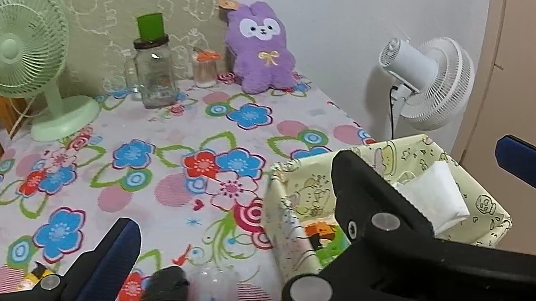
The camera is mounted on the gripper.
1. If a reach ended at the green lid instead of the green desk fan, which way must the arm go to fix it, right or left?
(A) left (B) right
(A) left
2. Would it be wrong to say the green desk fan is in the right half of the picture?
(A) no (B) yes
(B) yes
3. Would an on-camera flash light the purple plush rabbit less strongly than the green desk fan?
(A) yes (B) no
(A) yes
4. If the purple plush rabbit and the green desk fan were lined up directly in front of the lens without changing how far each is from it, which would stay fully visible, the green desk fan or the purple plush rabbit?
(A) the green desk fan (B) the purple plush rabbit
(A) the green desk fan
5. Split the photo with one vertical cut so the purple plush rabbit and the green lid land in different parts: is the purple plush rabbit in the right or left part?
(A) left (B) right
(B) right
